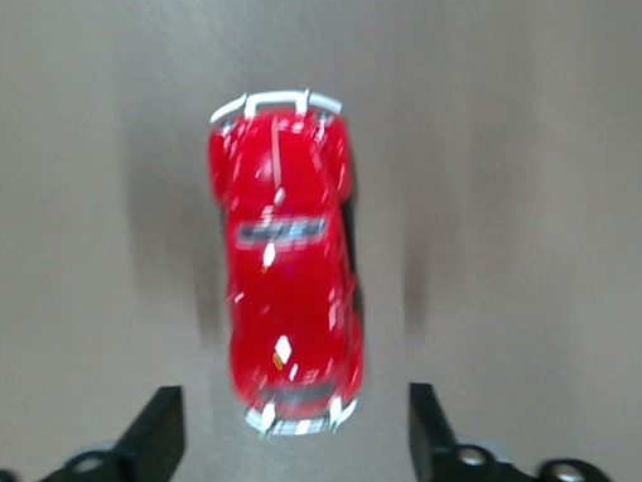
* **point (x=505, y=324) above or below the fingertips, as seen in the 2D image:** above
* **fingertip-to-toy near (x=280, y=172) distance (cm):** 8
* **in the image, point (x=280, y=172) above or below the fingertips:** above
